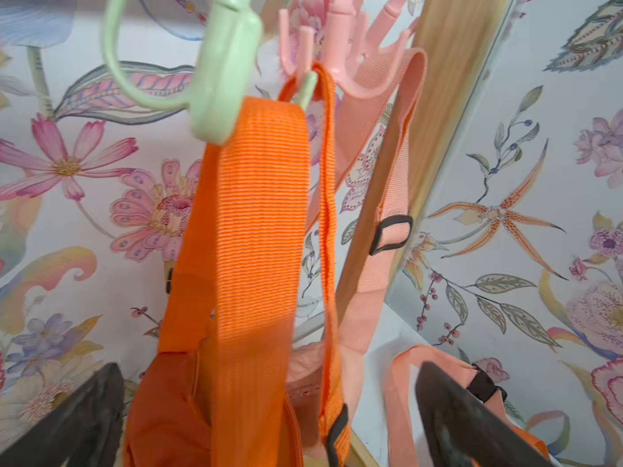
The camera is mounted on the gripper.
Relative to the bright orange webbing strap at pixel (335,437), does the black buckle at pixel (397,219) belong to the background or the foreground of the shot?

the background

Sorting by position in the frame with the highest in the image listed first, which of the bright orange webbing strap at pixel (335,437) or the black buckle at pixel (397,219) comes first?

the black buckle

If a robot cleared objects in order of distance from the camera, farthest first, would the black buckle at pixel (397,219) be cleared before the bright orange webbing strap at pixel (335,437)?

yes

